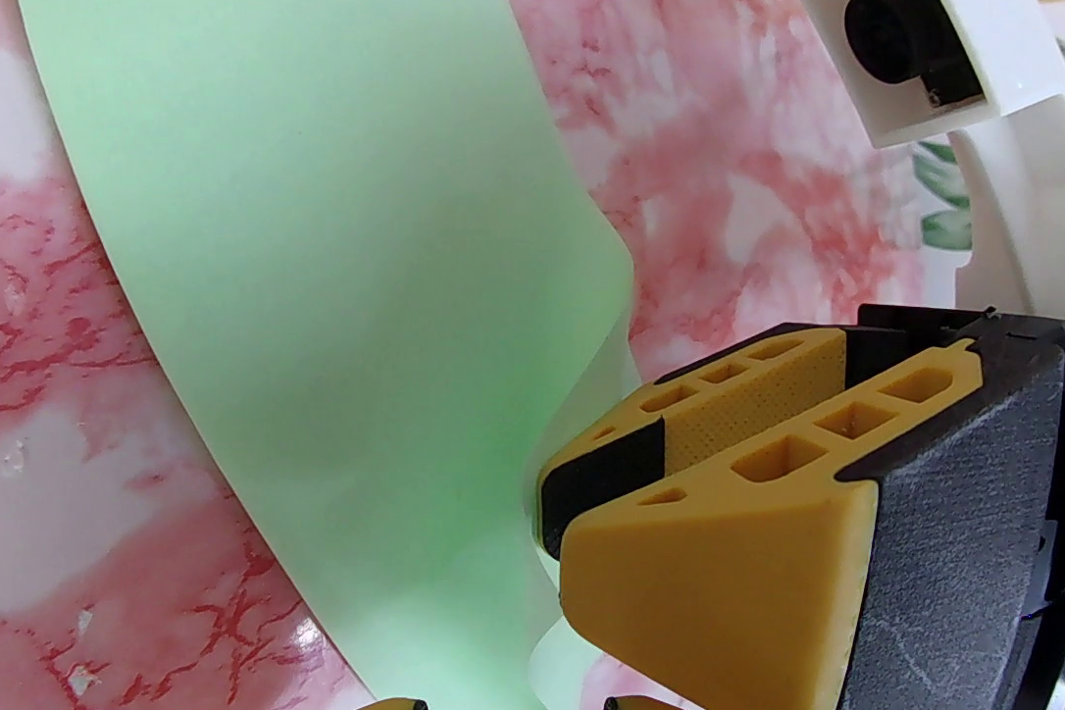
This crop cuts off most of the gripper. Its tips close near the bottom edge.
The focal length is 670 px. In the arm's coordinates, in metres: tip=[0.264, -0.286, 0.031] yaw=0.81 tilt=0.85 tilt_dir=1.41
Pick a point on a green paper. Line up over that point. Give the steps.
Green paper: pixel (375, 277)
Where the gripper would land: (372, 649)
Offset right in the picture ≈ 0.002 m
Offset up in the picture ≈ 0.065 m
Picture right, in the arm's axes = (cos(yaw), sin(yaw)) = (cos(0.81), sin(0.81)) = (0.689, 0.724)
Picture up, in the arm's axes = (-sin(yaw), cos(yaw)) = (-0.724, 0.689)
Move = offset right × picture right + offset up × picture up = 0.002 × (0.689, 0.724) + 0.065 × (-0.724, 0.689) = (-0.046, 0.046) m
New position = tip + move = (0.264, -0.286) + (-0.046, 0.046) = (0.218, -0.240) m
Distance to move = √((-0.046)² + 0.046²) = 0.065 m
Lined up before moving (within 0.02 m)? 0.065 ≥ 0.02, so no
